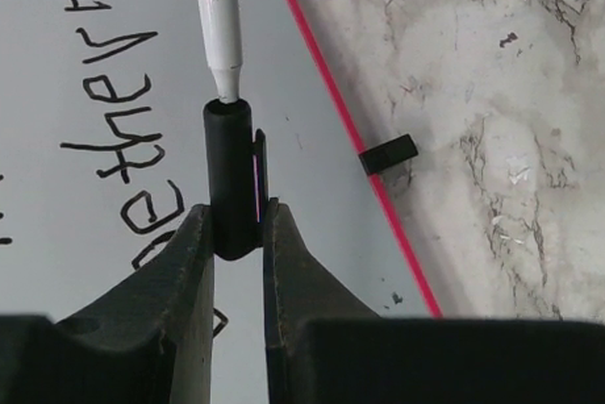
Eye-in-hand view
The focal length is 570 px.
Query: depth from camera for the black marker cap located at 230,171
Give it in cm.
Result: Roughly 13.0 centimetres.
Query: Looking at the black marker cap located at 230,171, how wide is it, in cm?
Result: The black marker cap located at 230,171: about 1.1 centimetres.
